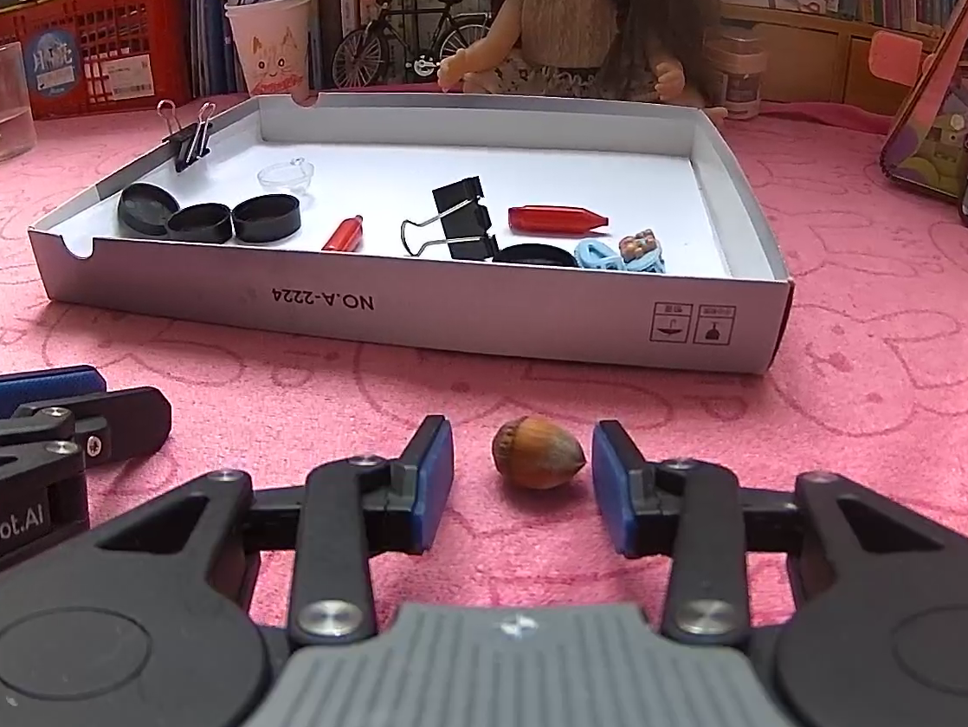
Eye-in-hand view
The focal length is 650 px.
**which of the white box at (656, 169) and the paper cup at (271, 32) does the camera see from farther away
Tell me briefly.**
Probably the paper cup.

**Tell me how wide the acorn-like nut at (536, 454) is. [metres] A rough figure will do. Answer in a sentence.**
My estimate is 0.02 m.

